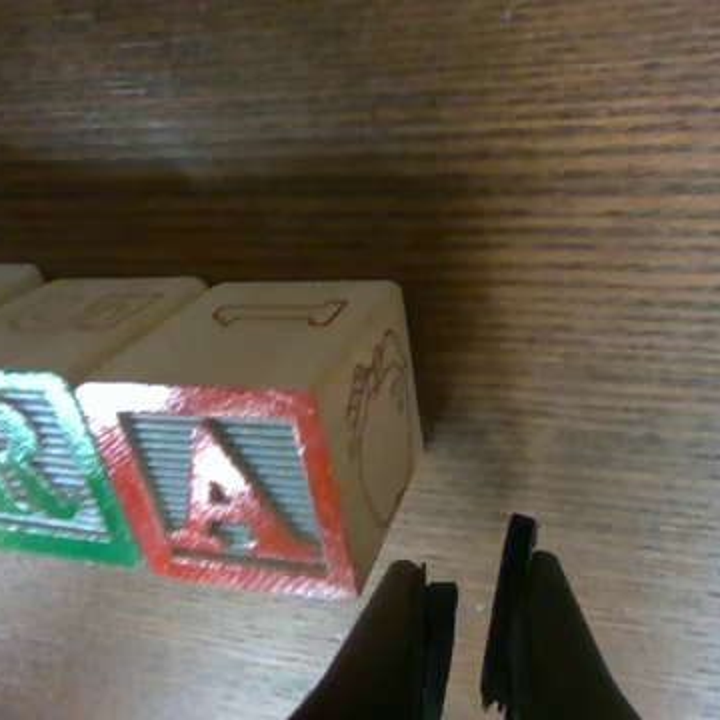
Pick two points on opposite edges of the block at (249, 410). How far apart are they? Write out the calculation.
Actual size ~ 4.1 cm
Endpoints: (247, 284), (253, 588)
Size in the image = sqrt((253 - 247)**2 + (588 - 284)**2) = 304 px
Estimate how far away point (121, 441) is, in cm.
7.4
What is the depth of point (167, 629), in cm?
14.6
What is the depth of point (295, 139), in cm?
8.4
